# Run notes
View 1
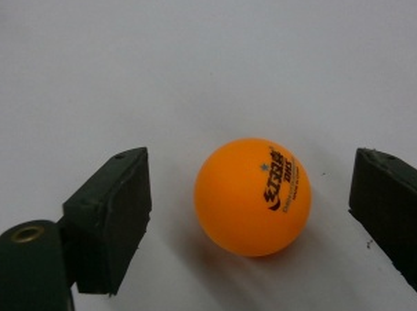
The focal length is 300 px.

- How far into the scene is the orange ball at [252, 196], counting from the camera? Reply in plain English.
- Looks like 3.4 inches.
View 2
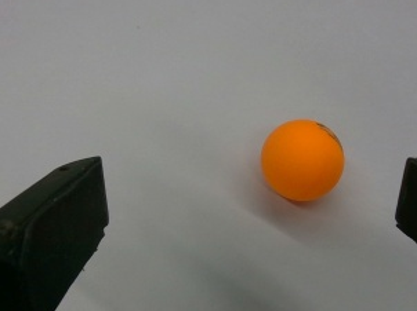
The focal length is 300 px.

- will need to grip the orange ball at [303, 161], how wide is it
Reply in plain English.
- Approximately 1.5 inches.
